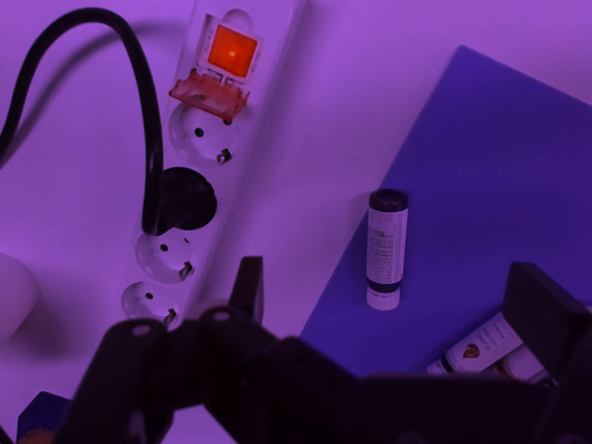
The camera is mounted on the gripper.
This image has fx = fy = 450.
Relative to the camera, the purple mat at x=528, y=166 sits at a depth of 10.8 inches.
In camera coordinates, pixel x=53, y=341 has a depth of 14.9 inches.
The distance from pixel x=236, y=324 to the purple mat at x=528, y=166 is 9.1 inches.
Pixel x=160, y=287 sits 12.2 inches from the camera.
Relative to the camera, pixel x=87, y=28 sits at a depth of 10.6 inches.
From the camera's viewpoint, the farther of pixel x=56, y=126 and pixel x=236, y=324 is pixel x=56, y=126.
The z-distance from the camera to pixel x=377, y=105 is 10.6 inches.
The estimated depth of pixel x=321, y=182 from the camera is 11.6 inches.
